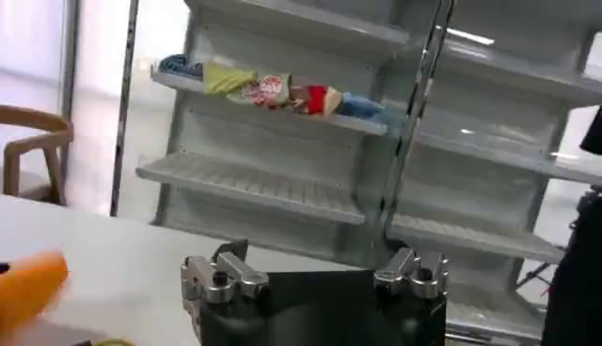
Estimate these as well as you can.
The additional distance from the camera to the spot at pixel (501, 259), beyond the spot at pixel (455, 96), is 0.3 m.
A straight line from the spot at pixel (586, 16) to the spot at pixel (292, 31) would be 1.1 m long.
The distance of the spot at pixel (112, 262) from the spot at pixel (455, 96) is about 1.3 m.
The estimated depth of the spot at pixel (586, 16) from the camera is 1.1 m.
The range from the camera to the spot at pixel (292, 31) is 1.3 m.
